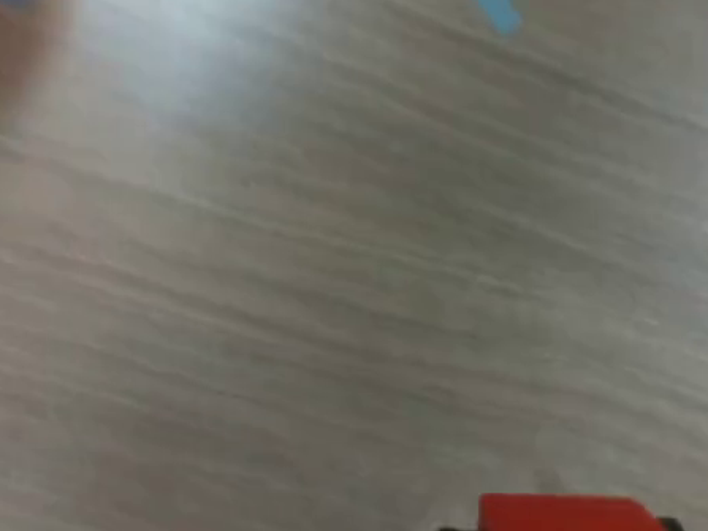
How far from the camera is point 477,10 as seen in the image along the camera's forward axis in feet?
0.881

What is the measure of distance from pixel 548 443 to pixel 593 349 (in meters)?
0.029

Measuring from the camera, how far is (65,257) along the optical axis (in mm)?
267

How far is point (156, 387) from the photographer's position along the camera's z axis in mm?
271

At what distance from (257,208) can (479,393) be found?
8.2 centimetres

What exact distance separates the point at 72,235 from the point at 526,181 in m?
0.127

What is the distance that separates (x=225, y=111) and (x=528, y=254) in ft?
0.308

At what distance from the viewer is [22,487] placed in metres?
0.271

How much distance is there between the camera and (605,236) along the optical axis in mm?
275

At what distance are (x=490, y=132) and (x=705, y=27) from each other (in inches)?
2.63

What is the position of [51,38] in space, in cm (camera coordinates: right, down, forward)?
(-8.2, -6.2, 26.3)

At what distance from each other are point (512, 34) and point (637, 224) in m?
0.064

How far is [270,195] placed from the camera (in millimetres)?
269

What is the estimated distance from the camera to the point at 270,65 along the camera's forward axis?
26.6 centimetres

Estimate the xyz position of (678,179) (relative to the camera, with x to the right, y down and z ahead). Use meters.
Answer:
(0.092, -0.024, 0.275)

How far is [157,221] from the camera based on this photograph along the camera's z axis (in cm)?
26.8

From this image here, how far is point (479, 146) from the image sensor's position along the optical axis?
271 millimetres

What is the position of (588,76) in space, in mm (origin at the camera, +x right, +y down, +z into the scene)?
(66, -53, 271)
